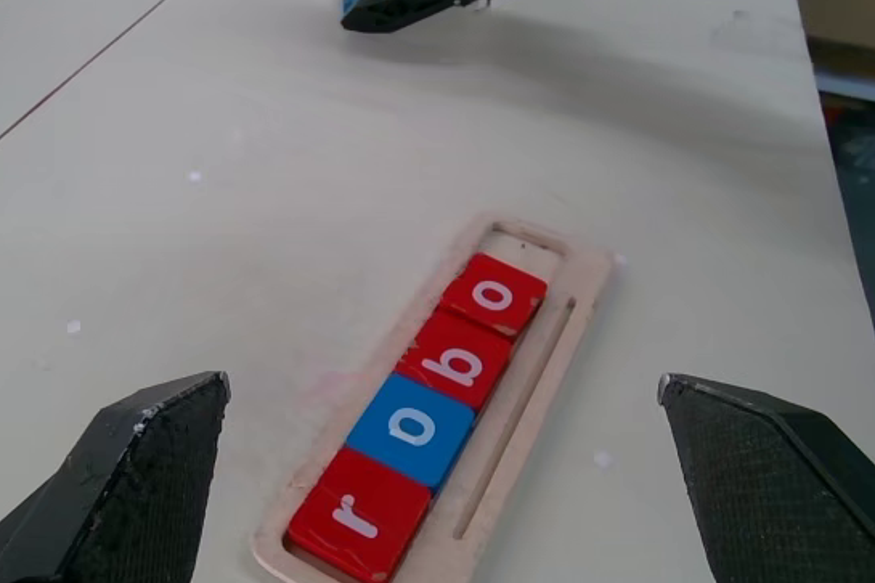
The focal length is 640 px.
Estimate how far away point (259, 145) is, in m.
0.290
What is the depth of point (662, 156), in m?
0.305
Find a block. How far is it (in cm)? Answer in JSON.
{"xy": [358, 521], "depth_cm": 17.6}
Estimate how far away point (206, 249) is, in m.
0.248
